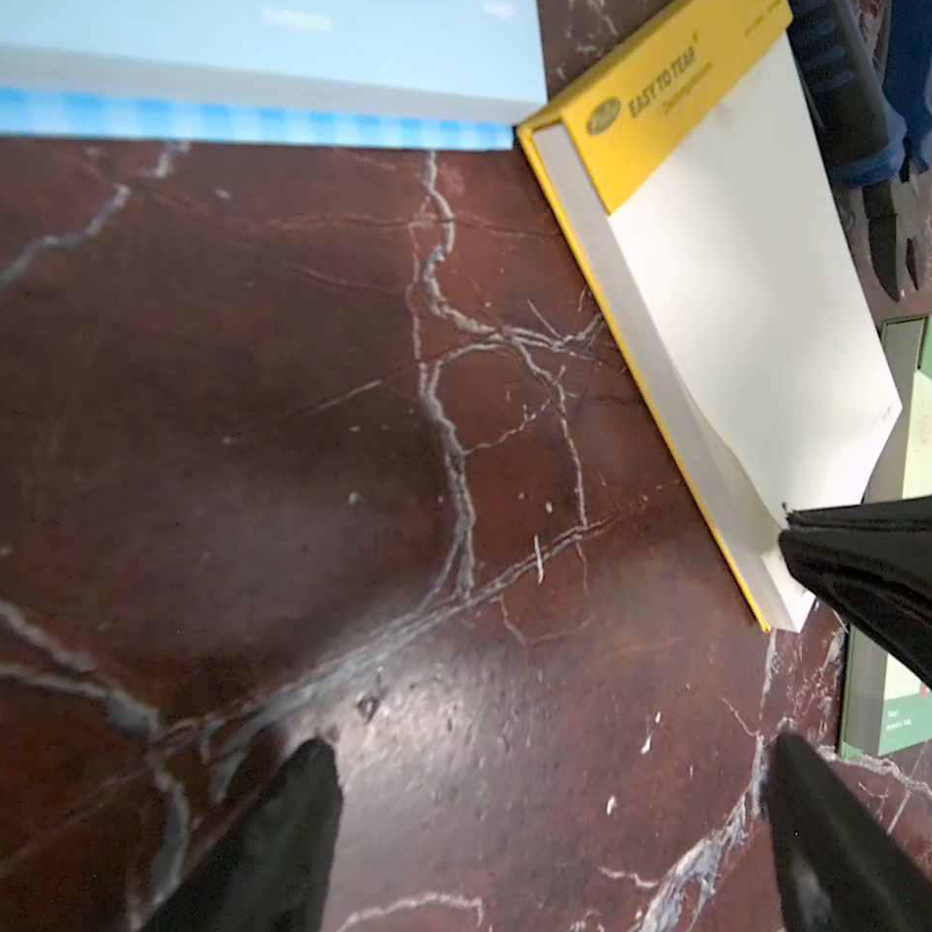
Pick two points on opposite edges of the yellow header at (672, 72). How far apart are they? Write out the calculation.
True span ~ 2.2 cm
Endpoints: (639, 32), (706, 112)
Apparent span = sqrt((706 - 639)**2 + (112 - 32)**2) = 104 px
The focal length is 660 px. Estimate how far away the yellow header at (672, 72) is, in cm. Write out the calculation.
Distance from the camera = focal length * true span / apparent span = 660 * 2.2 / 104 = 14.0 cm
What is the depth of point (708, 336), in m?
0.156
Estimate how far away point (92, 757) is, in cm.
8.5
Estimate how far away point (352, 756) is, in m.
0.109
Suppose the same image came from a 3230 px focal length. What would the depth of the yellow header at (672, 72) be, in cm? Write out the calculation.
Distance from the camera = focal length * true span / apparent span = 3230 * 2.2 / 104 = 68.3 cm
